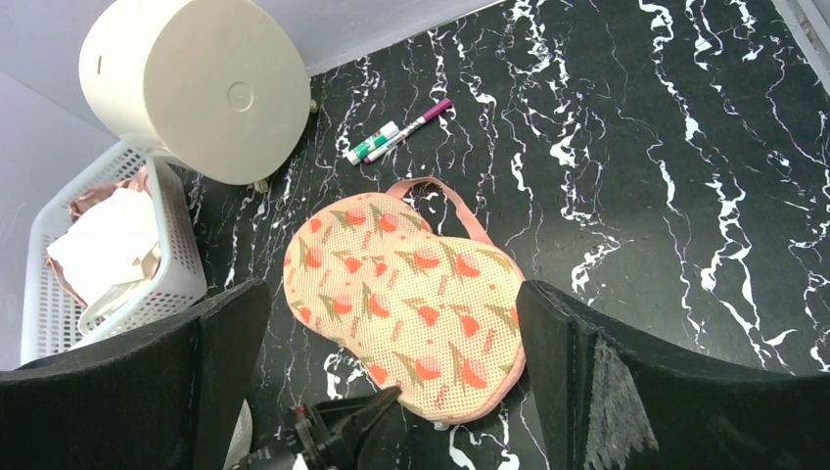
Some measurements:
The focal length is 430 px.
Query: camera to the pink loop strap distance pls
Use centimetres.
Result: 54.5 centimeters
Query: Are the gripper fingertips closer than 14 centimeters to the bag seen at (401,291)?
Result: no
